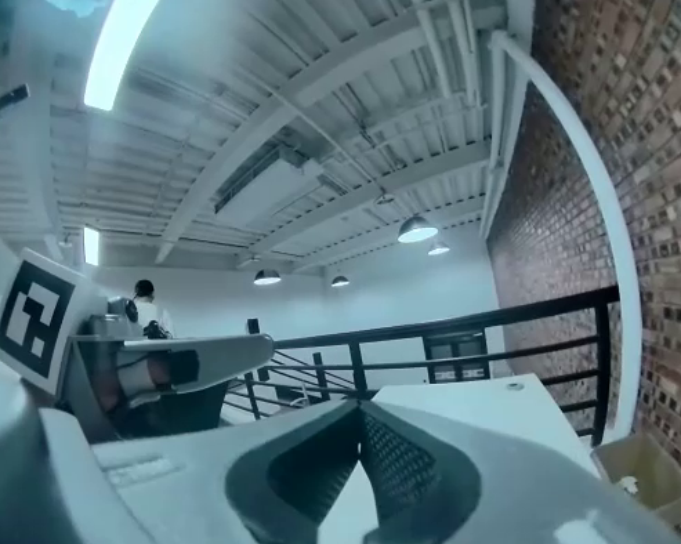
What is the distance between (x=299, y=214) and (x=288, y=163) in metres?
1.822

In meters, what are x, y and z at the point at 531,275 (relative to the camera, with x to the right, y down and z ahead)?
(2.329, -0.022, 1.992)

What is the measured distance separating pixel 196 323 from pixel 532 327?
19.399 feet

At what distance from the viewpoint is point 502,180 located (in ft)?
7.308

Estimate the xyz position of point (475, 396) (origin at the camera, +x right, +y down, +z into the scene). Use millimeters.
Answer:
(432, 396, 518)

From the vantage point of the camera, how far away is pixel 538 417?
29.8 centimetres

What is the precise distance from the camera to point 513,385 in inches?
19.36

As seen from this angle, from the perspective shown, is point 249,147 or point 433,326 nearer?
point 433,326

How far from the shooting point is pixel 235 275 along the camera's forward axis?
4.901m

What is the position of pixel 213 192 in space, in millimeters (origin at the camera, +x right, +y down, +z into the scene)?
(-1453, -927, 2204)

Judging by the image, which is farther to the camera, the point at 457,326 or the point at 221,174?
the point at 221,174

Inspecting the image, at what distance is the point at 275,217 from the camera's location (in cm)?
375.1

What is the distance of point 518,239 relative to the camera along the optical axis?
87.70 inches

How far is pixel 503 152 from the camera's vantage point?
1.851 m

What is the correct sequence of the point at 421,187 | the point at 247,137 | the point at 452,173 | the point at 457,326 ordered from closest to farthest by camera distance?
1. the point at 457,326
2. the point at 247,137
3. the point at 452,173
4. the point at 421,187

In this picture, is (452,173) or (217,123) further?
(452,173)

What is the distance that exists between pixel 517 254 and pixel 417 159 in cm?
197.3

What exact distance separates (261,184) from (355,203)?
1.464m

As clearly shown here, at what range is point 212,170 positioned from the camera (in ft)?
6.608

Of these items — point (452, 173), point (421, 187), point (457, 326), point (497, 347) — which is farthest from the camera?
point (497, 347)

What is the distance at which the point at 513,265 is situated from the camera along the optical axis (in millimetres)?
2767

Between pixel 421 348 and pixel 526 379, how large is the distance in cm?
583.9

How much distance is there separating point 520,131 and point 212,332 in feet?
18.682
